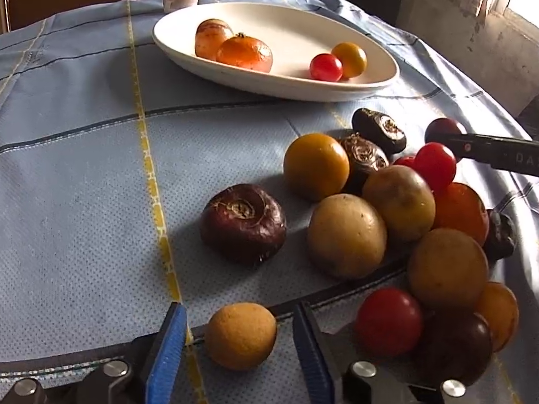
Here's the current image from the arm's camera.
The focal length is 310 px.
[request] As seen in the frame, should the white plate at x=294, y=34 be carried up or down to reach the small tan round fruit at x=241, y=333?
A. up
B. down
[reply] B. down
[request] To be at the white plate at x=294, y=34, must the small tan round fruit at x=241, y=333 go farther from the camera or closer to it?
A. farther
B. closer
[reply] A. farther
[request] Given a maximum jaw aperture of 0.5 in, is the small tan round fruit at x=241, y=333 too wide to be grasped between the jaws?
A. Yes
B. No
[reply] A. Yes
